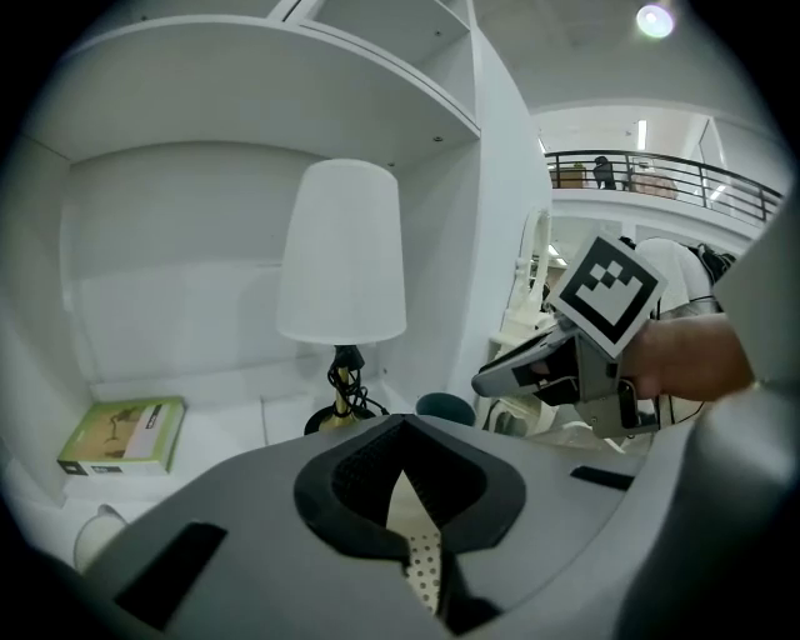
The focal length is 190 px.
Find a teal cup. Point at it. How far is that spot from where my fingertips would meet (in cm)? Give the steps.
Where the fingertips would meet: at (412, 409), depth ≈ 11.0 cm
Teal cup: at (445, 408), depth ≈ 23.7 cm
Ahead = object depth - fingertip depth = 23.7 - 11.0 = 12.7 cm
Right of the fingertips ≈ 5.4 cm
Down from the fingertips ≈ 6.1 cm
Straight-line distance = √(ahead² + right² + down²) = √(12.7² + 5.4² + 6.1²) = 15.1 cm
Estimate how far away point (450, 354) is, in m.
0.302
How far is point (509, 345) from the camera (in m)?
0.906
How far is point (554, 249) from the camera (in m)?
3.500
